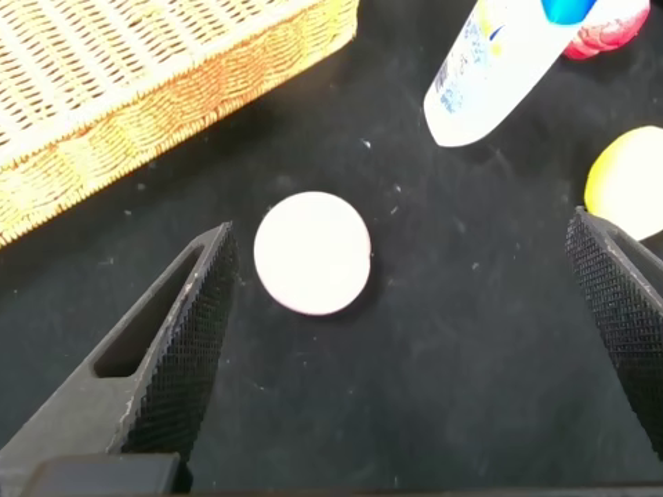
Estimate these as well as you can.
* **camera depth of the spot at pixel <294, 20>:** 10.1 inches
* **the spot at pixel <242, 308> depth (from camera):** 10.5 inches
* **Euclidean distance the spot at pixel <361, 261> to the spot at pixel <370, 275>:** 1.4 inches
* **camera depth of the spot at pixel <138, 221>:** 10.8 inches
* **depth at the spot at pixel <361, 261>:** 9.7 inches
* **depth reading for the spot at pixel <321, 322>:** 10.6 inches
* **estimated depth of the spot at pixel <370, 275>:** 11.0 inches
